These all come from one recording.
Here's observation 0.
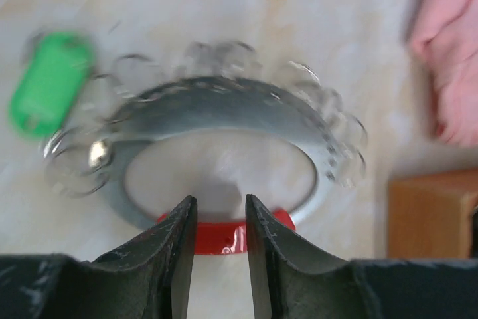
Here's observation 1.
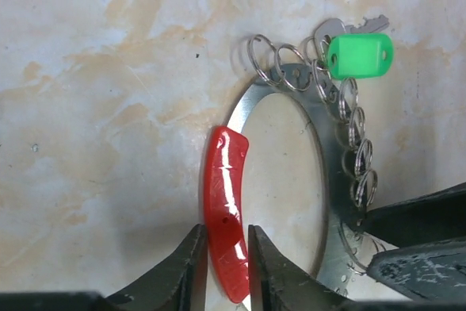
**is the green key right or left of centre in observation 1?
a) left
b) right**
b)

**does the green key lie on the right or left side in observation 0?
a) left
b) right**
a)

